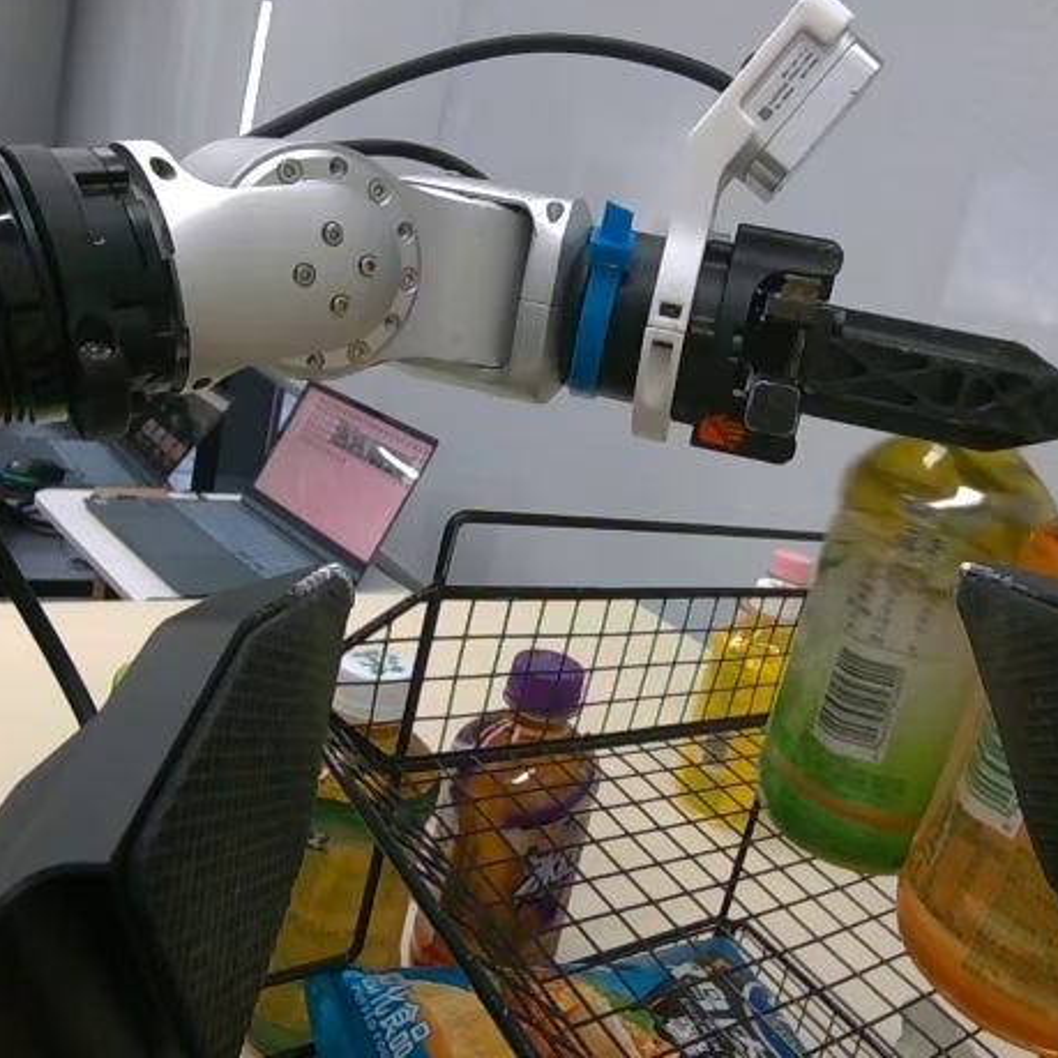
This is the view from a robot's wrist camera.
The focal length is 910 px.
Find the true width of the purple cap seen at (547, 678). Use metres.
Around 0.030 metres across.

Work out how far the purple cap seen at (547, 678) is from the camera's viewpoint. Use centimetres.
The depth is 34.8 centimetres.

